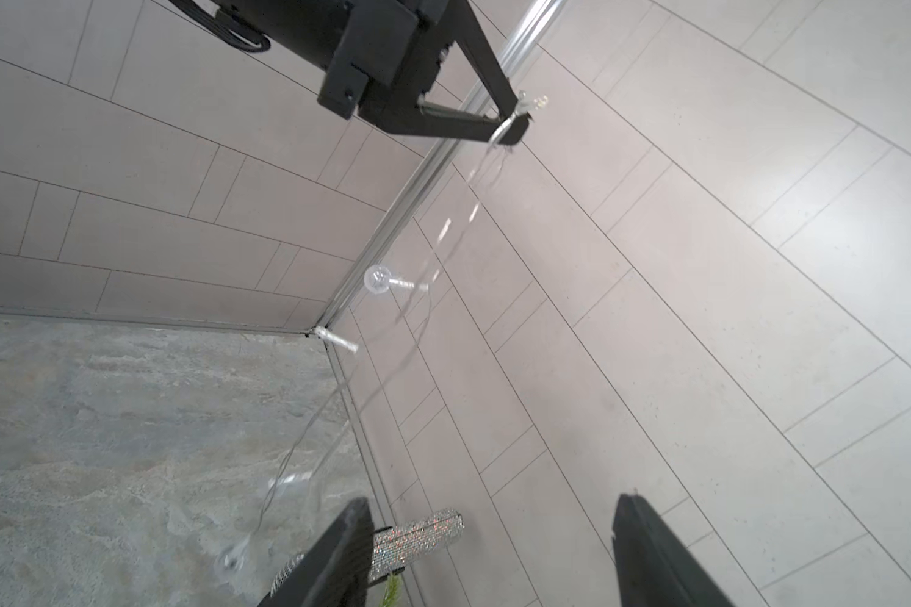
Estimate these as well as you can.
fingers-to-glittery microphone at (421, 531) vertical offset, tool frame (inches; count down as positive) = 14.1
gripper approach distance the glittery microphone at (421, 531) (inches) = 9.2
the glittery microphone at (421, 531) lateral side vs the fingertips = left
